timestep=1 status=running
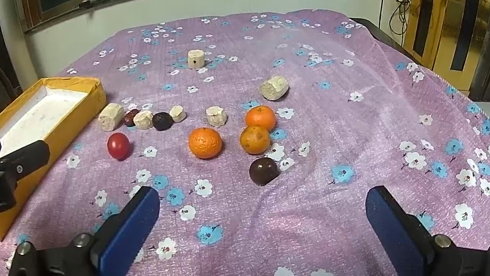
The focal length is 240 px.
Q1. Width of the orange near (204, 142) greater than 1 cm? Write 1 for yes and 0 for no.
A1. 1

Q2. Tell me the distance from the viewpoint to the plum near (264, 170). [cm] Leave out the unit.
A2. 21.9

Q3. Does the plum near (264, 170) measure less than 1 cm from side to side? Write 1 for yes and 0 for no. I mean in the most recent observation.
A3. 0

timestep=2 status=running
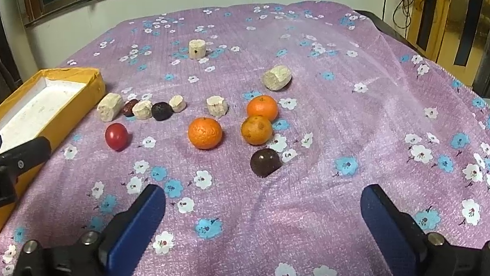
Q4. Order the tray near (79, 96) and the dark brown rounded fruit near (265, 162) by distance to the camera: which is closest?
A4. dark brown rounded fruit

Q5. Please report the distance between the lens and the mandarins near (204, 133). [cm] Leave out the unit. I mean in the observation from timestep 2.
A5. 23.3

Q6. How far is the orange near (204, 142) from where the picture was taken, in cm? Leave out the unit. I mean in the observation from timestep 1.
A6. 24.0

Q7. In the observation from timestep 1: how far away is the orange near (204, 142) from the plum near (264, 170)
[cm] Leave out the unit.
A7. 6.7

